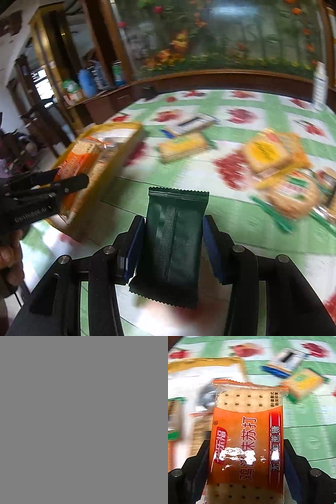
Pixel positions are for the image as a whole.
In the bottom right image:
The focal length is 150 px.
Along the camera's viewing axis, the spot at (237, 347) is 39.4 cm out.
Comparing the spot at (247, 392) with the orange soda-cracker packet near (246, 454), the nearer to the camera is the orange soda-cracker packet near (246, 454).
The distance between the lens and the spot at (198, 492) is 7.8 cm.
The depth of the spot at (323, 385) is 29.0 cm.
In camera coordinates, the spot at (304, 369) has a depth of 29.4 cm.
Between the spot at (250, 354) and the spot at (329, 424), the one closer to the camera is the spot at (329, 424).
